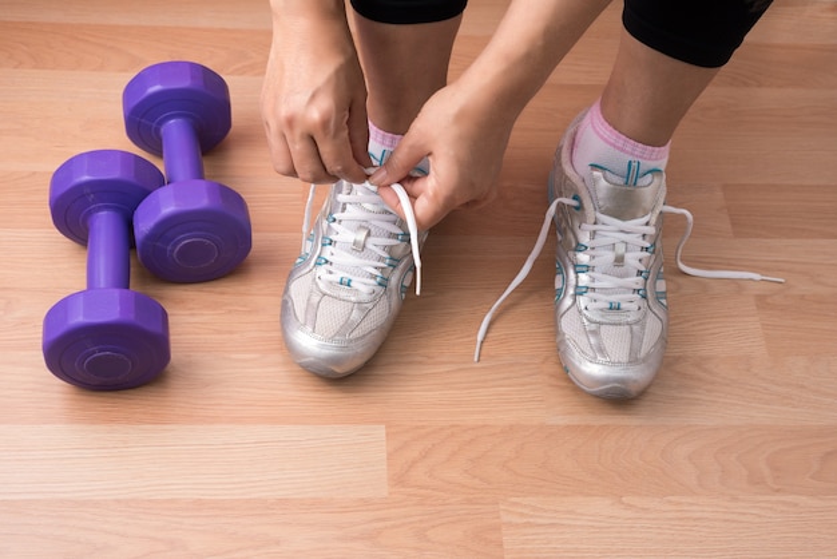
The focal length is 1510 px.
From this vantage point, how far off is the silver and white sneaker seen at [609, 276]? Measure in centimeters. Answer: 127.2
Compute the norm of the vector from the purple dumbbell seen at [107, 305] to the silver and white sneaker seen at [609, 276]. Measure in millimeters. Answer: 414
